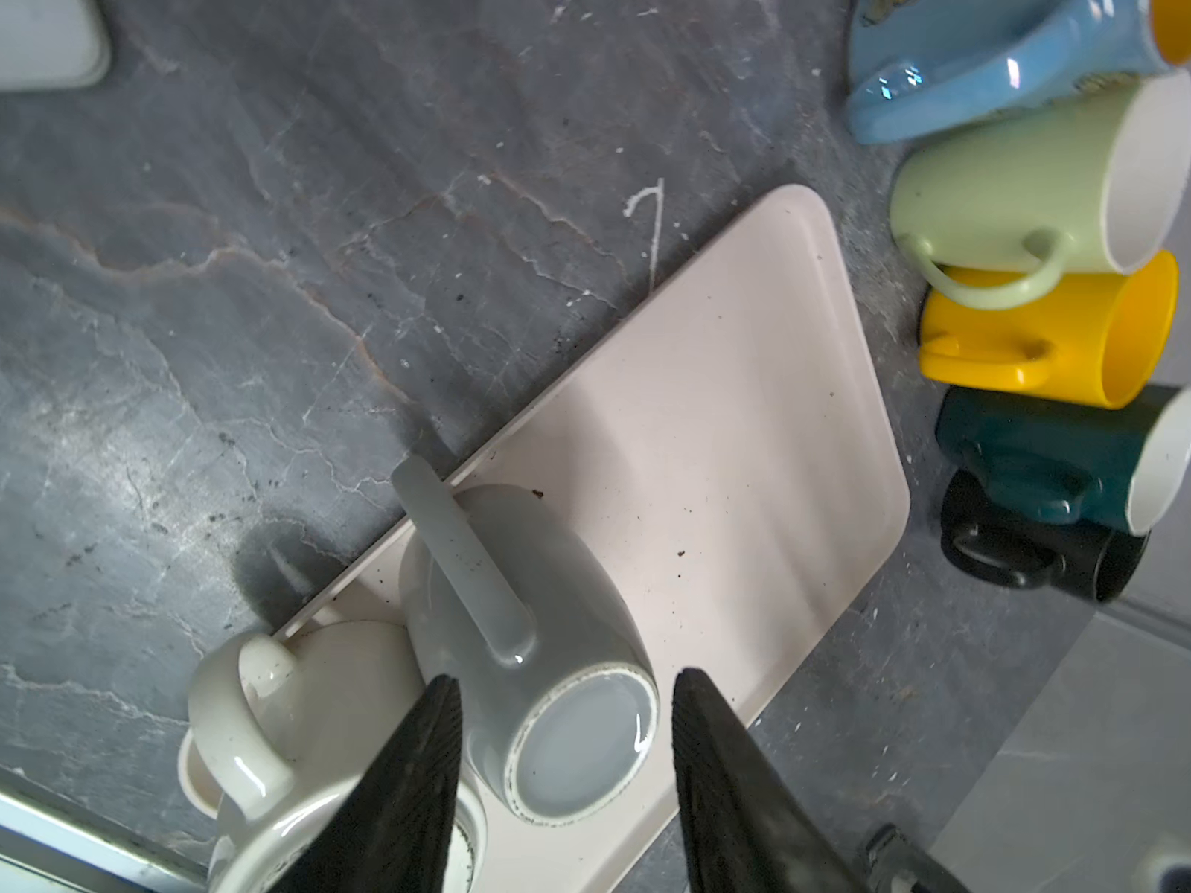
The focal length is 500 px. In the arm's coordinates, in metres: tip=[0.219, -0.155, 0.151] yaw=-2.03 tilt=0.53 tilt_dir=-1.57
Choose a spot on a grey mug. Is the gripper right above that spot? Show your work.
Grey mug: pixel (573, 589)
Going straight down, the gripper lands at: (456, 545)
Gap right in the picture ≈ 0.034 m
Gap up in the picture ≈ -0.017 m
Picture right, in the arm's axes = (cos(yaw), sin(yaw)) = (cos(-2.03), sin(-2.03)) = (-0.443, -0.896)
Picture up, in the arm's axes = (-sin(yaw), cos(yaw)) = (0.896, -0.443)
Move = gap right * picture right + gap up * picture up = 0.034 * (-0.443, -0.896) + (-0.017) * (0.896, -0.443) = (-0.030, -0.023) m
Target = tip + move = (0.219, -0.155) + (-0.030, -0.023) = (0.189, -0.178) m
Length of the move = sqrt((-0.030)^2 + (-0.023)^2) = 0.038 m
Lined up (within 0.02 m)? 0.038 >= 0.02, so no
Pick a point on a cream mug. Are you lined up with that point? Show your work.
Cream mug: pixel (318, 696)
Going straight down, the gripper lands at: (456, 545)
Gap right in the picture ≈ -0.044 m
Gap up in the picture ≈ -0.055 m
Picture right, in the arm's axes = (cos(yaw), sin(yaw)) = (cos(-2.03), sin(-2.03)) = (-0.443, -0.896)
Picture up, in the arm's axes = (-sin(yaw), cos(yaw)) = (0.896, -0.443)
Move = gap right * picture right + gap up * picture up = -0.044 * (-0.443, -0.896) + (-0.055) * (0.896, -0.443) = (-0.030, 0.064) m
Target = tip + move = (0.219, -0.155) + (-0.030, 0.064) = (0.189, -0.091) m
Length of the move = sqrt((-0.030)^2 + 0.064^2) = 0.071 m
Lined up (within 0.02 m)? 0.071 >= 0.02, so no
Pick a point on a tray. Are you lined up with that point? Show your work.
Tray: pixel (744, 432)
Going straight down, the gripper lands at: (456, 545)
Gap right in the picture ≈ 0.187 m
Gap up in the picture ≈ -0.002 m
Picture right, in the arm's axes = (cos(yaw), sin(yaw)) = (cos(-2.03), sin(-2.03)) = (-0.443, -0.896)
Picture up, in the arm's axes = (-sin(yaw), cos(yaw)) = (0.896, -0.443)
Move = gap right * picture right + gap up * picture up = 0.187 * (-0.443, -0.896) + (-0.002) * (0.896, -0.443) = (-0.085, -0.167) m
Target = tip + move = (0.219, -0.155) + (-0.085, -0.167) = (0.134, -0.322) m
Length of the move = sqrt((-0.085)^2 + (-0.167)^2) = 0.187 m
Lined up (within 0.02 m)? 0.187 >= 0.02, so no
